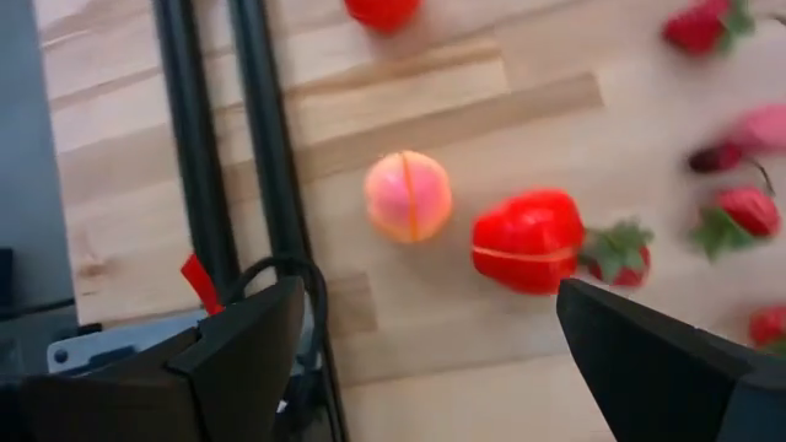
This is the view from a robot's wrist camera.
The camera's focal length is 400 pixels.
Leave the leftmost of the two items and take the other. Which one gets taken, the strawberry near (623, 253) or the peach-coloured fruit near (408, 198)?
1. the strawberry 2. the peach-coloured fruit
1

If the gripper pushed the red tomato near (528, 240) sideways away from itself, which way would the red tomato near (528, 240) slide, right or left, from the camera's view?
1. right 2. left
1

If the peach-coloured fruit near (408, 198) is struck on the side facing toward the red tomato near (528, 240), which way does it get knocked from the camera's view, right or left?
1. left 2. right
1

